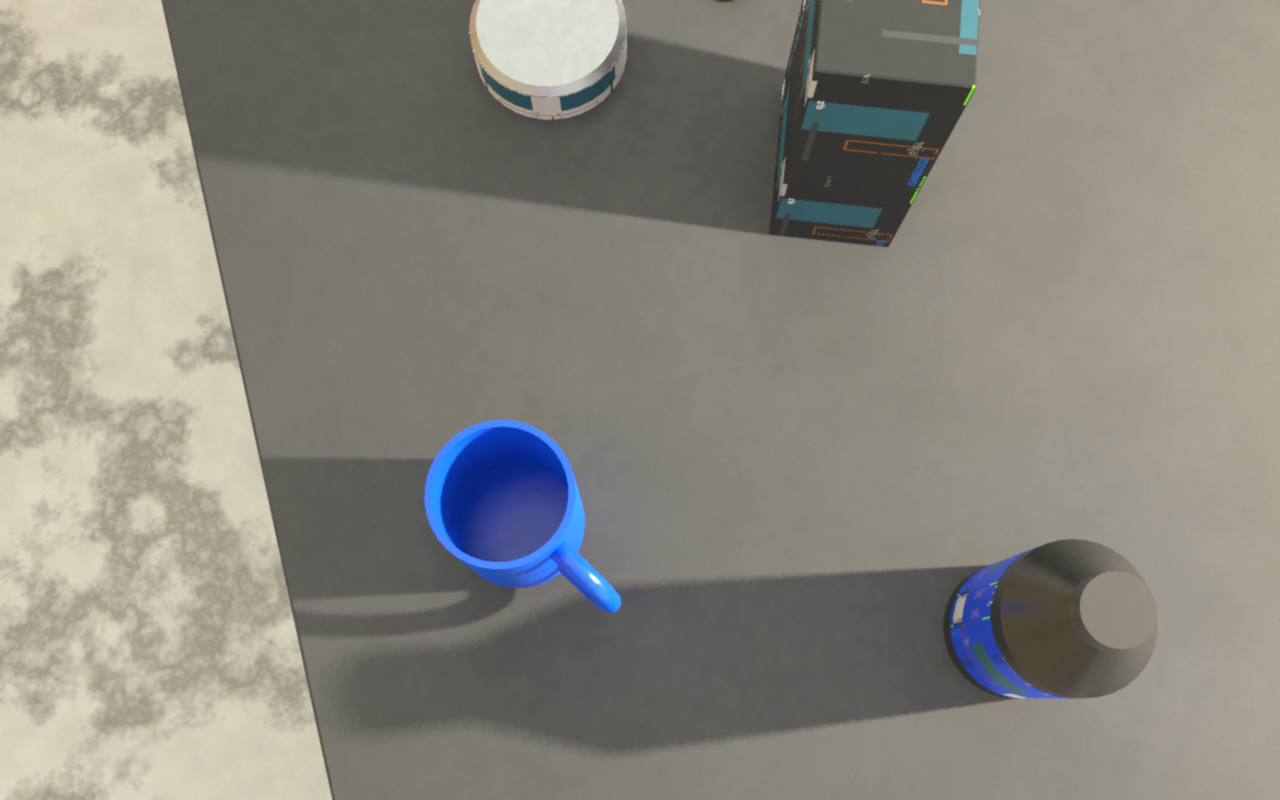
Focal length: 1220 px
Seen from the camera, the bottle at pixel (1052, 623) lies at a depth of 49.8 cm.
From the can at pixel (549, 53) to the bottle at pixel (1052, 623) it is 38.4 cm.
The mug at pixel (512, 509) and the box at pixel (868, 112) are 26.3 cm apart.
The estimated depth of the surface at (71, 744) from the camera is 127.2 cm.
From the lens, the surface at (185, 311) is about 138.4 cm away.
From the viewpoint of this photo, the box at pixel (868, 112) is 52.1 cm away.
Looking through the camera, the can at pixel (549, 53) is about 65.4 cm away.
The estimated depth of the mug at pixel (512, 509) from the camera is 62.7 cm.
